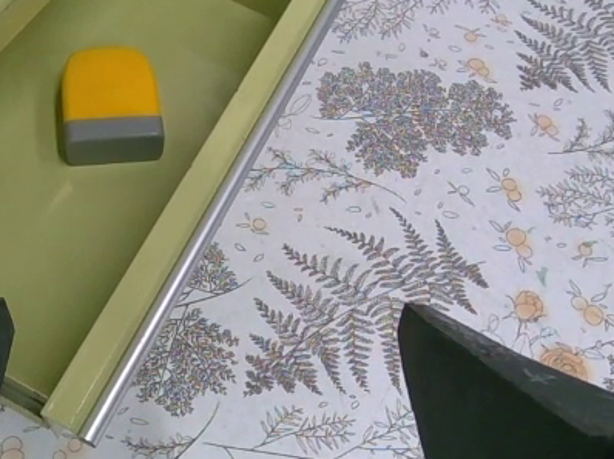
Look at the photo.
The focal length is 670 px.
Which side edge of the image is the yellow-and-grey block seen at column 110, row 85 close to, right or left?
left

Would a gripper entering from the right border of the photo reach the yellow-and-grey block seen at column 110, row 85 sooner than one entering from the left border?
no

